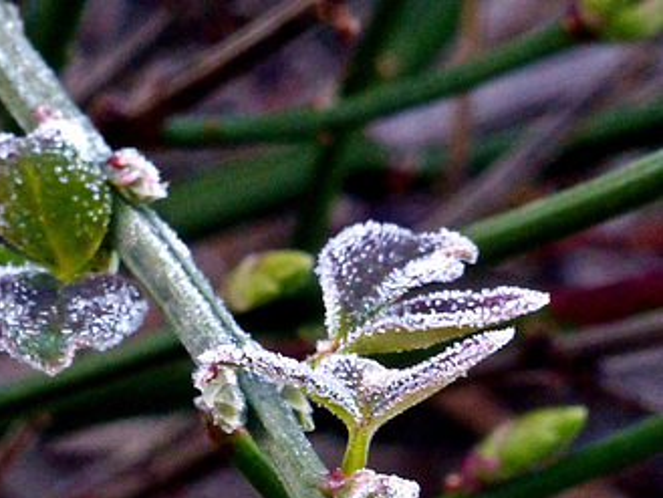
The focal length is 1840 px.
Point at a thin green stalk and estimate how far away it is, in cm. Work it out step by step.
Location: (369, 99)
Edges: (168, 144), (575, 43)
Span in pixels = sqrt((575 - 168)^2 + (144 - 43)^2) = 419 px
Actual span ≈ 2.3 cm
Distance from the camera = focal length * actual span / span in pixels = 1840 * 2.3 / 419 = 10.1 cm
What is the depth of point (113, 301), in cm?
6.1
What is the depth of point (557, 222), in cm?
7.2
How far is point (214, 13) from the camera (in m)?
0.127
